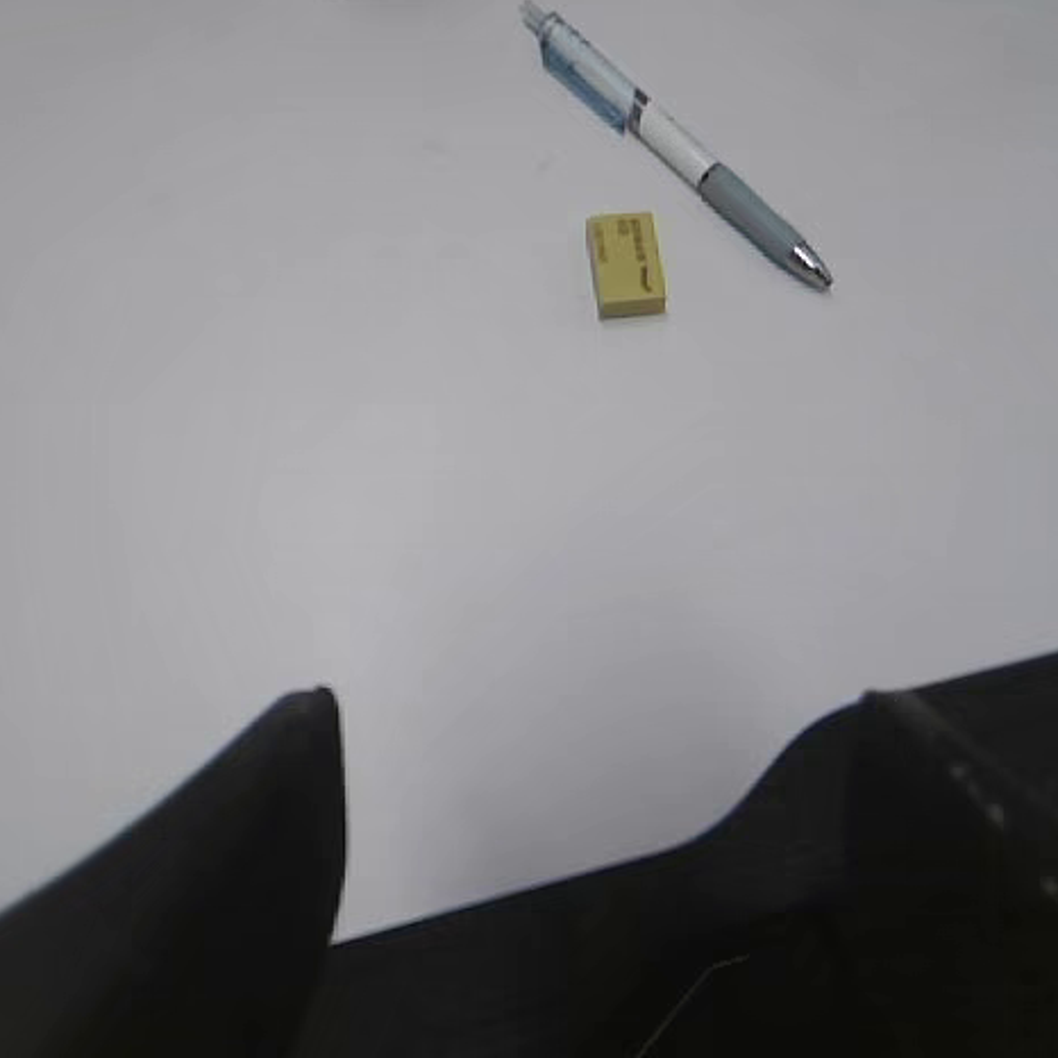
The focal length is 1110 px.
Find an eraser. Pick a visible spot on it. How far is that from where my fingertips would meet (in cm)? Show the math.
Where the fingertips would meet: pixel (589, 766), depth ≈ 12.0 cm
Eraser: pixel (625, 266), depth ≈ 35.3 cm
Forward = object depth - fingertip depth = 35.3 - 12.0 = 23.3 cm
Right of the fingertips ≈ 1.6 cm
Down from the fingertips ≈ -9.7 cm
Straight-line distance = √(forward² + right² + down²) = √(23.3² + 1.6² + (-9.7)²) = 25.3 cm
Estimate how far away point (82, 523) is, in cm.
32.6
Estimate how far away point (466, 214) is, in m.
0.370
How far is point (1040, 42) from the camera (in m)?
0.408
